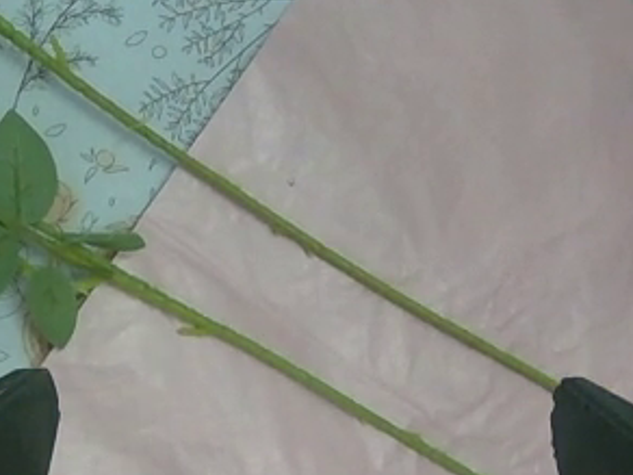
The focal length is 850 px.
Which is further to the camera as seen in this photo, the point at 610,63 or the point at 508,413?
the point at 610,63

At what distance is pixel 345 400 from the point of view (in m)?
0.389

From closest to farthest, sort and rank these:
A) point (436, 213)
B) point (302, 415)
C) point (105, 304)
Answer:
1. point (105, 304)
2. point (302, 415)
3. point (436, 213)

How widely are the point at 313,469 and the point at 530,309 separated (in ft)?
0.472

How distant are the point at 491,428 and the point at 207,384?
14.9 cm

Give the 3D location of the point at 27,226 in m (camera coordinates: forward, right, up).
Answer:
(0.324, -0.110, 0.004)

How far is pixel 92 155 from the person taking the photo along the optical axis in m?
0.365

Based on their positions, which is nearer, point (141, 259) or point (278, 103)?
point (141, 259)

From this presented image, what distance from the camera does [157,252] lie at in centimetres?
36.8

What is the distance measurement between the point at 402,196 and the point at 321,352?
88 millimetres

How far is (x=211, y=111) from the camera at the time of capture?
38.9cm

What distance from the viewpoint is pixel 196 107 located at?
1.268 ft

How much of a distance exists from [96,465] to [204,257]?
0.327 feet

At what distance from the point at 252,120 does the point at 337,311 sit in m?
0.096

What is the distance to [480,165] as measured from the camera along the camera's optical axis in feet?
1.445

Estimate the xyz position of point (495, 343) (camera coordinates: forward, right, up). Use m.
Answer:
(0.429, 0.090, -0.054)

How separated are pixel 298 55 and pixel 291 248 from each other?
0.302 ft

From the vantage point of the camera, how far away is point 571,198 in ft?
1.513

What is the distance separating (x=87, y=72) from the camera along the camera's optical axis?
0.369m

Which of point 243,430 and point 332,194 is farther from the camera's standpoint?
point 332,194

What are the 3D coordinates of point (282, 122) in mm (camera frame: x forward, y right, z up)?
(400, -16, 53)

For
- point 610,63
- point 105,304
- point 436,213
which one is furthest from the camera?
point 610,63

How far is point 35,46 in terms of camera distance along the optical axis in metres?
0.347
